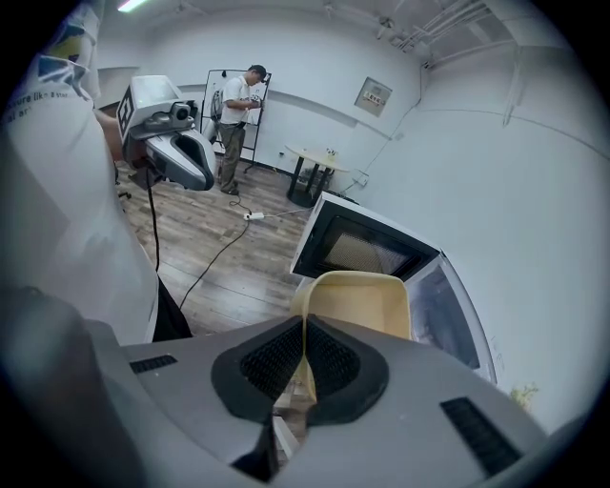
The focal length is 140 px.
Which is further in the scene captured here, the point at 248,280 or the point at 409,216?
the point at 409,216

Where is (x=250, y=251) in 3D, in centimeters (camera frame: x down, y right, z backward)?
(7.7, -52.3, -128.8)

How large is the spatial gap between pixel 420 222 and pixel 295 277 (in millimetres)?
1391

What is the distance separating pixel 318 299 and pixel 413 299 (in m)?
0.480

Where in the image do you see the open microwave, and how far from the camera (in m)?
(381, 256), 0.344 m

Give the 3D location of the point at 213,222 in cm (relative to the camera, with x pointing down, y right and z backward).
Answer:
(-21.3, -97.4, -134.3)

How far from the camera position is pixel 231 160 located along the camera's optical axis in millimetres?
1496

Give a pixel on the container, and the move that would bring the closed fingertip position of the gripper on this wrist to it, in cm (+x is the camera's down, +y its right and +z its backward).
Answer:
(367,299), offset (1.7, 8.2, -5.7)

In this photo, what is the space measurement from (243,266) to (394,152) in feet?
8.881

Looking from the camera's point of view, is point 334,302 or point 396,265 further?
point 396,265

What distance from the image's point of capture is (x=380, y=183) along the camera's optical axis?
214.6cm

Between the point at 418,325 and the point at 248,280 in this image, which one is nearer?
the point at 418,325

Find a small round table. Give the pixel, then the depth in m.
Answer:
(314, 161), 1.530 m

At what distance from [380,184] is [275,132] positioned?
80.10 inches

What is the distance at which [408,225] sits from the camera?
1.428m

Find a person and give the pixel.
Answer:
(234,114)

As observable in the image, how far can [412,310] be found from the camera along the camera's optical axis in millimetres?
393

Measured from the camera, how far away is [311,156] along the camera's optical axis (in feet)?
5.214

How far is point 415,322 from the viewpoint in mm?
362

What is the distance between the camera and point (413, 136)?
1529 mm

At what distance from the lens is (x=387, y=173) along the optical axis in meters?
2.009
